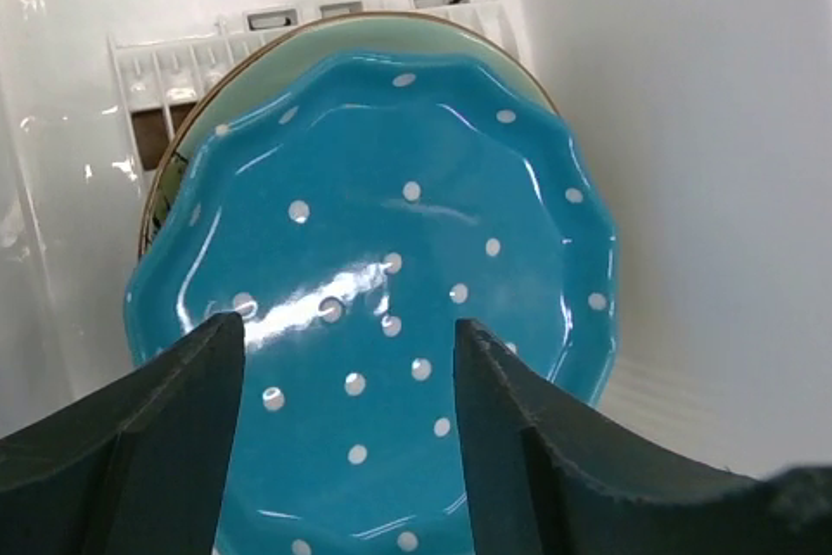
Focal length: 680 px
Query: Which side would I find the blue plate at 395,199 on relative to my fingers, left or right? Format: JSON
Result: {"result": "right"}
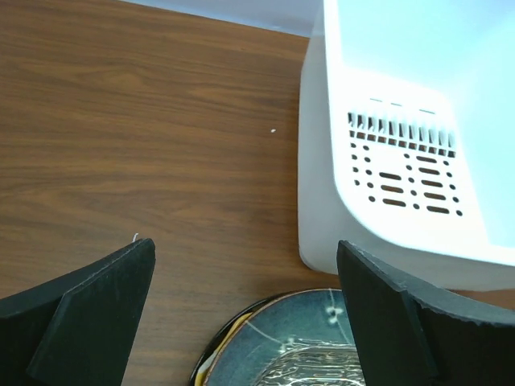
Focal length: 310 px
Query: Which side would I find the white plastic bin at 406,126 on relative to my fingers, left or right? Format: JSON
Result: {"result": "right"}
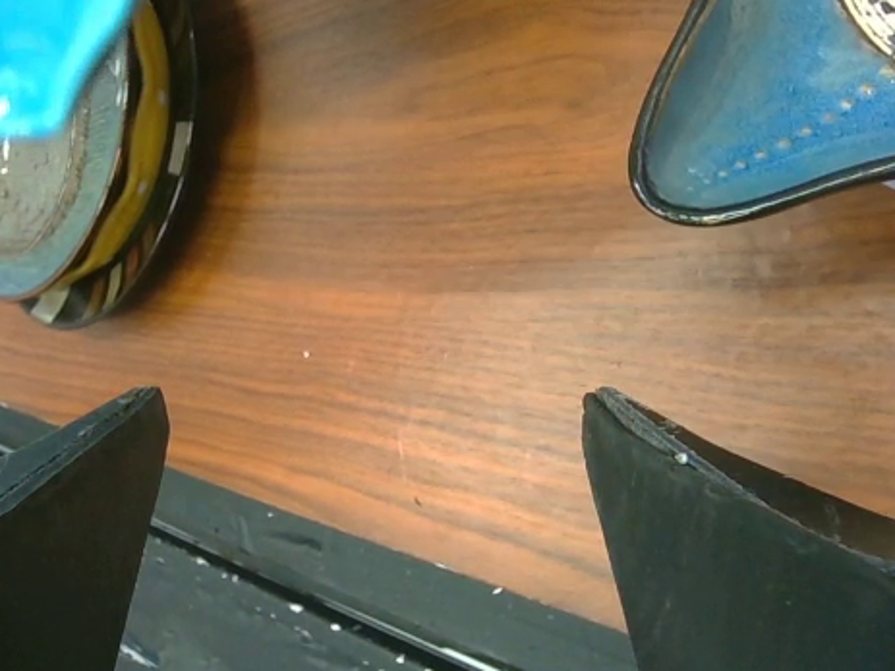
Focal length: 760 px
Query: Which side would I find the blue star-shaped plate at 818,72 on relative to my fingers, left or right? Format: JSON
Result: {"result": "right"}
